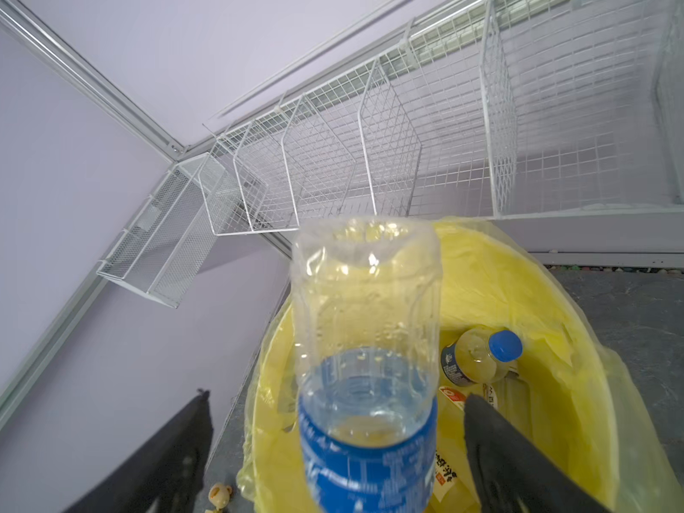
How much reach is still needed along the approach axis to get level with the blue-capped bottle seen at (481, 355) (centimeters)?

roughly 20.0cm

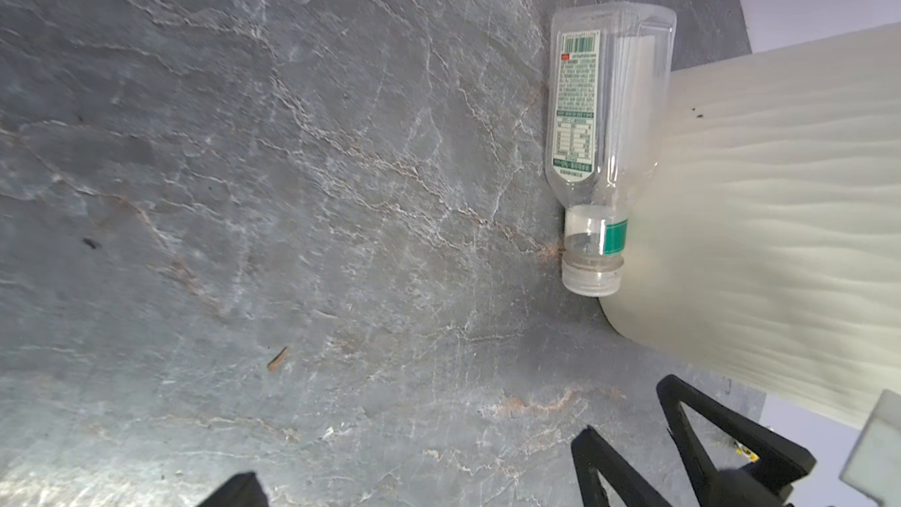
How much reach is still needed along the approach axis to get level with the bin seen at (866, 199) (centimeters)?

roughly 13.5cm

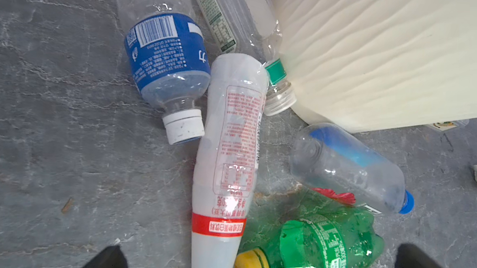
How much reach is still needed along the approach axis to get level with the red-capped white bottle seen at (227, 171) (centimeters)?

roughly 11.4cm

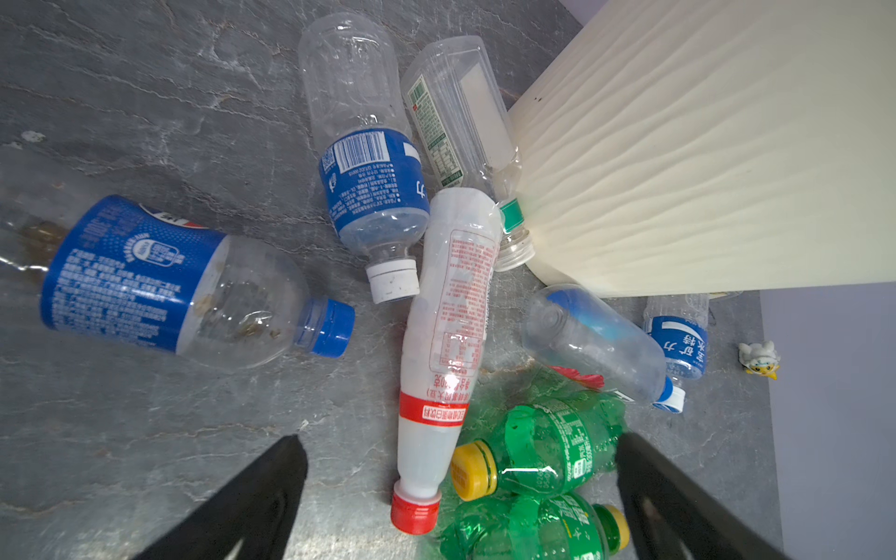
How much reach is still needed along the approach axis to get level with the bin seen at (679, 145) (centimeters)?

roughly 11.5cm

